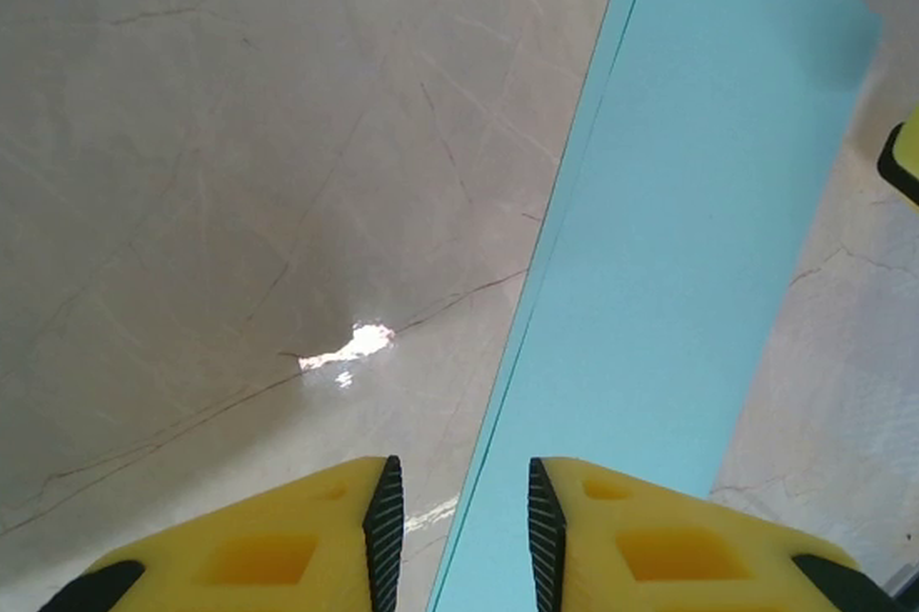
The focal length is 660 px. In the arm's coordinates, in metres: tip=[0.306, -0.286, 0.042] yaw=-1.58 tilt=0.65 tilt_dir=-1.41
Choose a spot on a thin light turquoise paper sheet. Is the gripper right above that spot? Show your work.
Thin light turquoise paper sheet: at (744, 52)
Spot straight below the gripper: (379, 413)
Gap right in the image ≈ 0.090 m
Gap up in the image ≈ 0.054 m
Image right, in the arm's axes = (cos(yaw), sin(yaw)) = (cos(-1.58), sin(-1.58)) = (-0.009, -1.000)
Image up, in the arm's axes = (-sin(yaw), cos(yaw)) = (1.000, -0.009)
Move = gap right × image right + gap up × image up = 0.090 × (-0.009, -1.000) + 0.054 × (1.000, -0.009) = (0.053, -0.090) m
Target = tip + move = (0.306, -0.286) + (0.053, -0.090) = (0.359, -0.376) m
Length of the move = √(0.053² + (-0.090)²) = 0.104 m
Lined up (within 0.02 m)? 0.104 ≥ 0.02, so no
